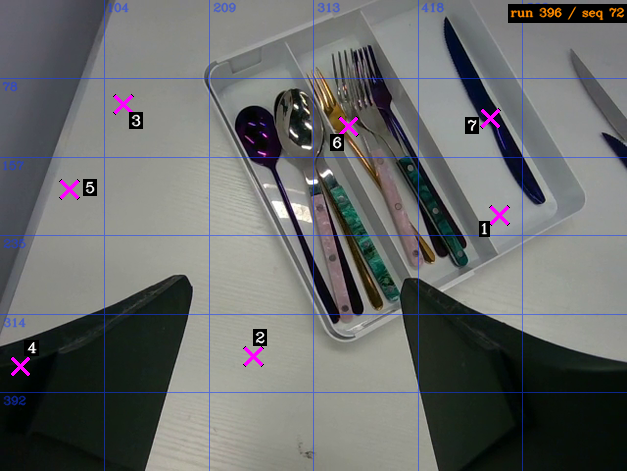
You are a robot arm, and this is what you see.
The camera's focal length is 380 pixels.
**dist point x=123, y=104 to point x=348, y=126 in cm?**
Straight line: 22cm.

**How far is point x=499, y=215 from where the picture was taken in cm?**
About 37cm from the camera.

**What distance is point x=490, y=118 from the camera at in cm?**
Around 38cm.

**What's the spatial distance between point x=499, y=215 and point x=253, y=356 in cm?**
Roughly 27cm.

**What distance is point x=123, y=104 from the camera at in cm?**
It's 37cm away.

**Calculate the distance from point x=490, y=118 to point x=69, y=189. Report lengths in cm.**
Roughly 41cm in a straight line.

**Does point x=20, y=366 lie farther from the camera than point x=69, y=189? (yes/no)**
No

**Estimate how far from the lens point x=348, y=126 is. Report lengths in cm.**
Approximately 37cm.

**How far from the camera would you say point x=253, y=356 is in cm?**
Looks like 34cm.

